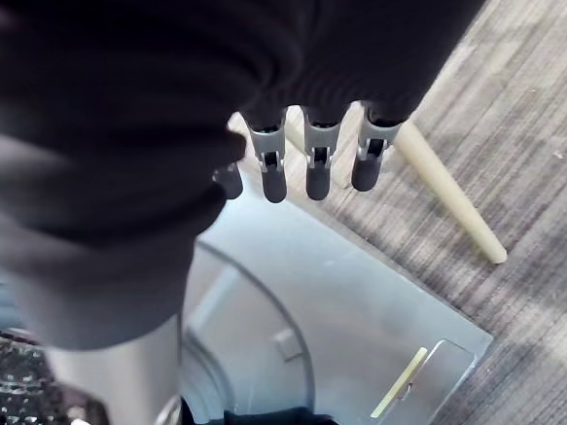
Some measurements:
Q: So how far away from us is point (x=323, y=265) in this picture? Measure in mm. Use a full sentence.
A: From the lens, point (x=323, y=265) is about 193 millimeters away.
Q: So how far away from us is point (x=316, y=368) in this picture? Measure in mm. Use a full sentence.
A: From the lens, point (x=316, y=368) is about 221 millimeters away.
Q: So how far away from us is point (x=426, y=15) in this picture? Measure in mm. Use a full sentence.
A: From the lens, point (x=426, y=15) is about 62 millimeters away.
